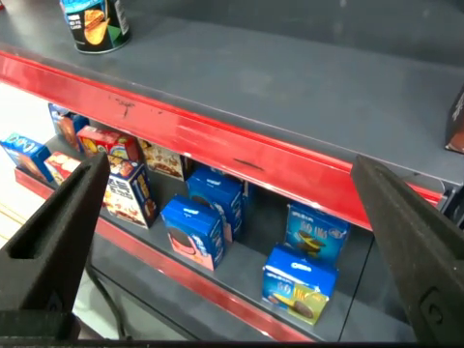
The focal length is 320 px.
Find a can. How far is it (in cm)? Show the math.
Position in the image: (97, 20)
Opposite edges: (70, 26), (128, 26)
Size in pixels = 128 − 70 = 58 px
True size ≈ 6.1 cm
Distance = focal length × true size / size in pixels = 320 × 6.1 / 58 = 33.7 cm
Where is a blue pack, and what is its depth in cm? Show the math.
Position in the image: (299, 278)
Opposite edges: (264, 266), (328, 298)
Size in pixels = √((328 − 264)² + (298 − 266)²) = 72 px
True size ≈ 9.9 cm
Distance = focal length × true size / size in pixels = 320 × 9.9 / 72 = 44.0 cm
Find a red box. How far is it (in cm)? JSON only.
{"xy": [109, 141], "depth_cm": 75.1}
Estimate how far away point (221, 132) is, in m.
0.260
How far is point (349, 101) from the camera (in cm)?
25.5
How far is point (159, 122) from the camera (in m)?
0.292
